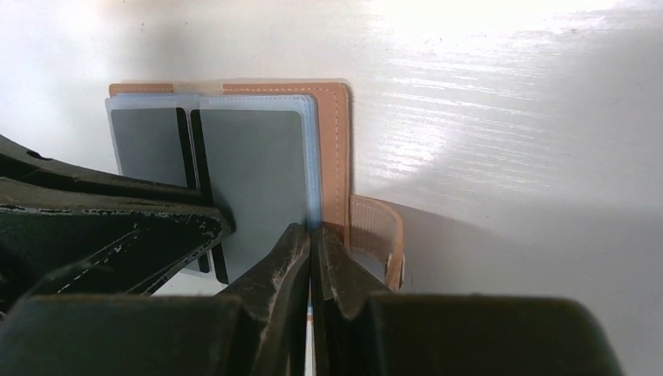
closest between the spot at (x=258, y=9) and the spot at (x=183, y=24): the spot at (x=258, y=9)
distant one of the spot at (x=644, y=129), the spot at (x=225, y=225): the spot at (x=225, y=225)
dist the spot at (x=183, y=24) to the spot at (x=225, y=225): 95 mm
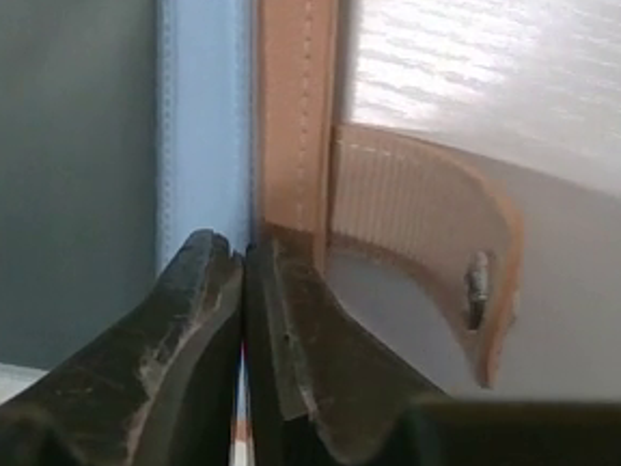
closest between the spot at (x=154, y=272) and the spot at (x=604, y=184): the spot at (x=604, y=184)
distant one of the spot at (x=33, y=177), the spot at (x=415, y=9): the spot at (x=33, y=177)
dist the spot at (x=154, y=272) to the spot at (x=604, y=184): 78 mm
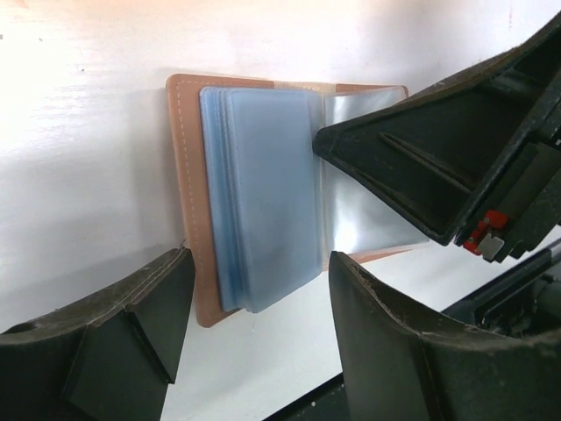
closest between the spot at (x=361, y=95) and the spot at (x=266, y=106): the spot at (x=266, y=106)
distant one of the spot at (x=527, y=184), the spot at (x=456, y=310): the spot at (x=456, y=310)
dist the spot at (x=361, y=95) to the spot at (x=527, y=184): 101 mm
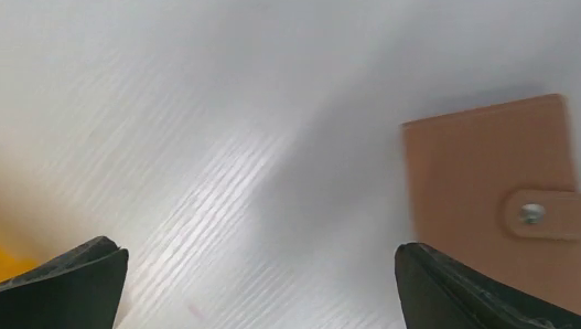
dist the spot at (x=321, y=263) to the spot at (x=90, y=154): 142 mm
